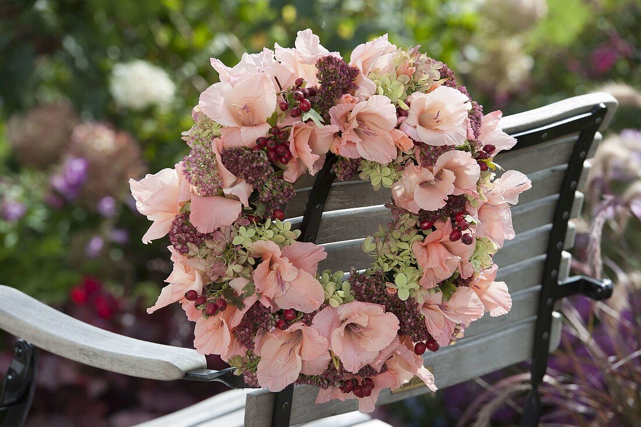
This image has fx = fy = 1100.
1. What is the distance between the camera and the pink gladiolus flower near (219, 205)? A rough figure will do. Don't use digits.
One thousand forty-one millimetres
2. Quick one: how much further out is the weathered wood slat near (435, 362) than the floral wreath near (278, 270)? A rough figure will do. Don't use digits.
Two hundred eighty-one millimetres
3. In this picture, how far from the camera is the spot at (328, 140)? A rough figure will do. Don't use digits.
One thousand fifty-two millimetres
